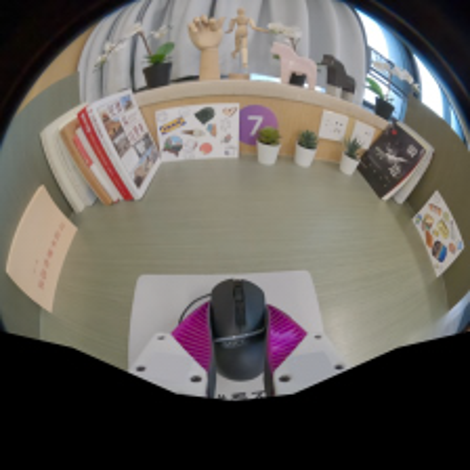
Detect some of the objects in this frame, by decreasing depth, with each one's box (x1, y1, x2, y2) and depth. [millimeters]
- small potted succulent: [340, 138, 361, 176]; 403 mm
- small potted succulent: [294, 130, 317, 168]; 402 mm
- small potted succulent: [256, 126, 281, 166]; 400 mm
- sticker sheet: [155, 103, 239, 162]; 392 mm
- white power outlet: [350, 122, 376, 149]; 381 mm
- white power outlet: [319, 111, 348, 141]; 377 mm
- book: [86, 90, 162, 199]; 294 mm

